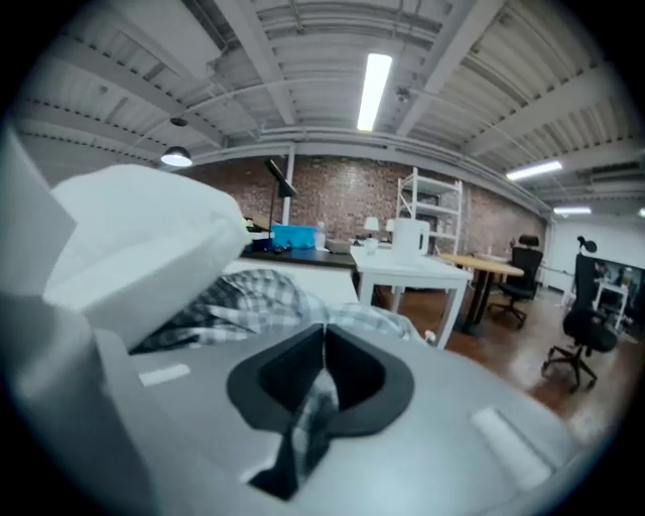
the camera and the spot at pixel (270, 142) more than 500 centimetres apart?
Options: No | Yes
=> No
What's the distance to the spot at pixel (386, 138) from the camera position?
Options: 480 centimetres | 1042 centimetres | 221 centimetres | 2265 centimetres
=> 221 centimetres
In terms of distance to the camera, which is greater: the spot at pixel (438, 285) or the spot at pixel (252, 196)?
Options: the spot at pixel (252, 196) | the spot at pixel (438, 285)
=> the spot at pixel (252, 196)
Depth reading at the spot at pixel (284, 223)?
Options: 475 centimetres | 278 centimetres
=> 278 centimetres
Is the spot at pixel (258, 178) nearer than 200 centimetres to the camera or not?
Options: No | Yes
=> No
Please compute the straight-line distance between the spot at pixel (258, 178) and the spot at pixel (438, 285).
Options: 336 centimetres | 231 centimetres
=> 336 centimetres
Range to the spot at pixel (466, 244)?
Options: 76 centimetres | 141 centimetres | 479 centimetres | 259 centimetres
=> 259 centimetres
